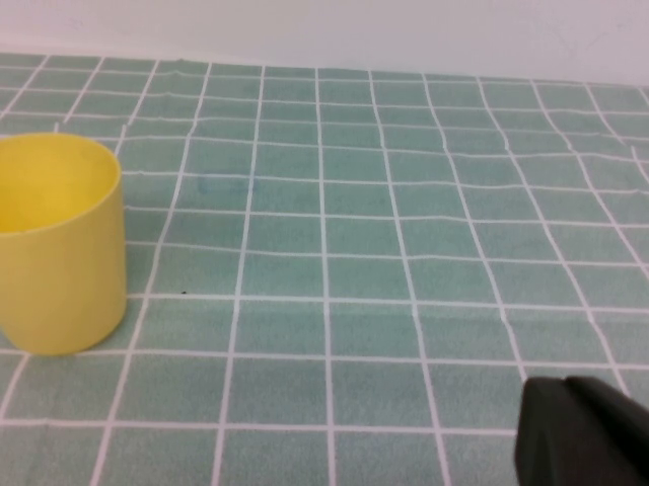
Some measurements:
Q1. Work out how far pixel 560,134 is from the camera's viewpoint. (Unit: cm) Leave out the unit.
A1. 51

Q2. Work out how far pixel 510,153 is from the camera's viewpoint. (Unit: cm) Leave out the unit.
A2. 48

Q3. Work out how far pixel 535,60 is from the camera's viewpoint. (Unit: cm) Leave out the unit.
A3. 58

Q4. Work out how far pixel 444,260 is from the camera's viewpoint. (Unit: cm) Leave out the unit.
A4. 38

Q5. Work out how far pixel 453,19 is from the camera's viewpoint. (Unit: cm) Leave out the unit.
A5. 56

